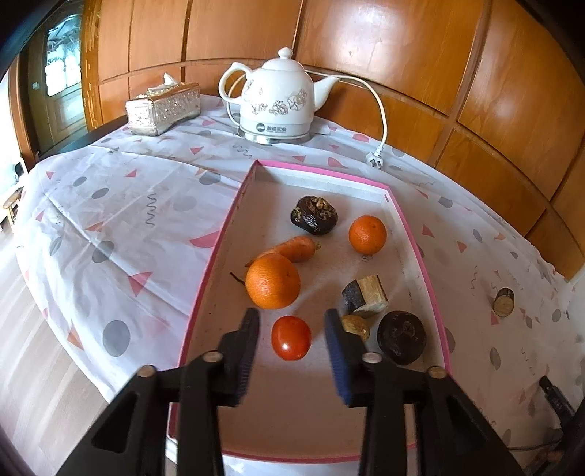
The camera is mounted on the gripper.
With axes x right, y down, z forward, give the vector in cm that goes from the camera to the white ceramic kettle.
[-2.1, -26.9, 32.6]

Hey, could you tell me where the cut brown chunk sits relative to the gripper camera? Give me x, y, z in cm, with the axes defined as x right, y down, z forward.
[5.6, 3.0, 15.9]

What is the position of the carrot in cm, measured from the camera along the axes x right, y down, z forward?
[0.2, -0.6, 19.3]

